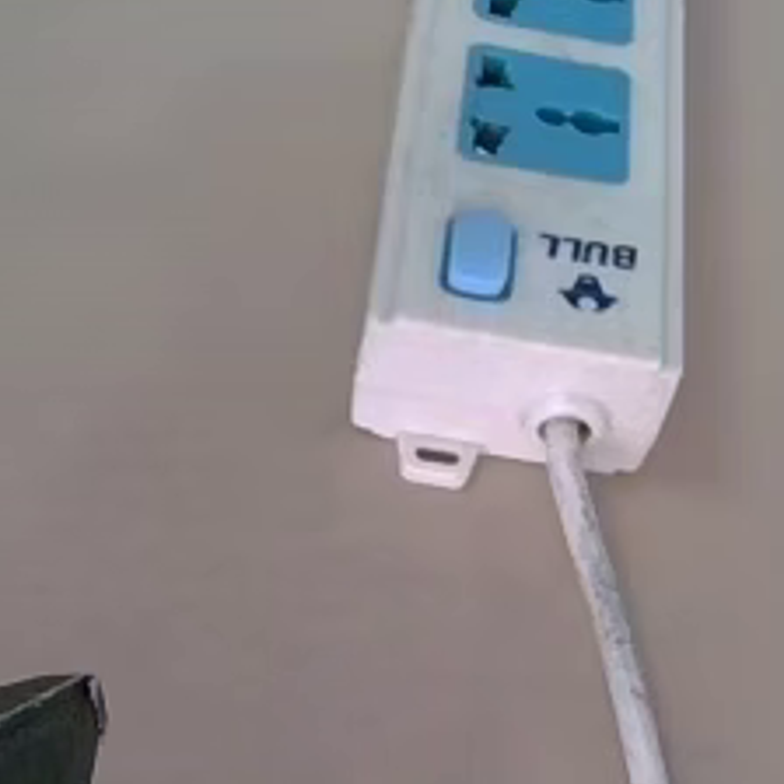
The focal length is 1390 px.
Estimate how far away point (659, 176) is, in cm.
27.1
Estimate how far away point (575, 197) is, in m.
0.26
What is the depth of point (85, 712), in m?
0.10
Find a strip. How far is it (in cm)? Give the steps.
Location: (540, 117)
Edge pixels: (396, 122), (683, 167)
Span in the image = √((683 - 396)² + (167 - 122)²) = 291 px
Real span ≈ 5.8 cm
Distance from the camera = focal length · real span / span in the image = 1390 · 5.8 / 291 = 27.7 cm
